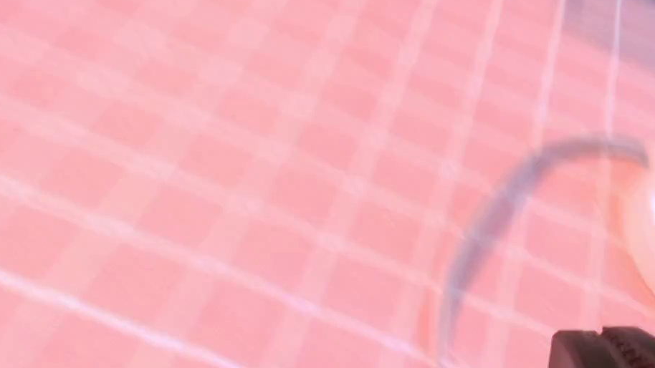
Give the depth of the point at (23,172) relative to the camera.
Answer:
I'd estimate 28.8 cm.
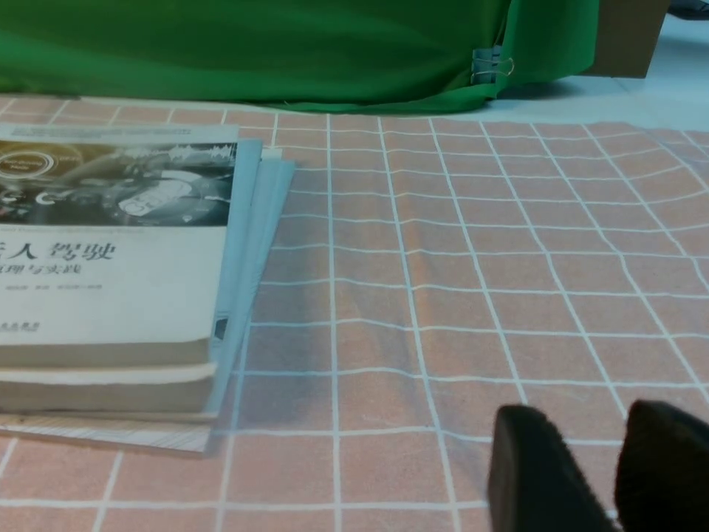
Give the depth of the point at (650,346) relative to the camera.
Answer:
I'd estimate 34.1 cm.
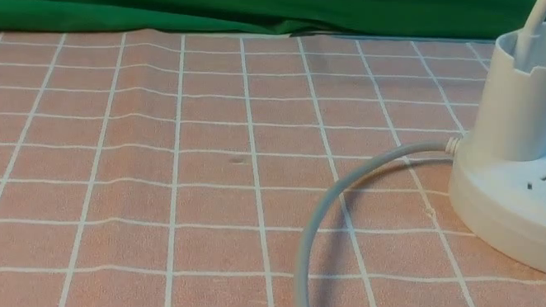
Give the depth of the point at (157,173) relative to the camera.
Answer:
I'd estimate 43.5 cm.
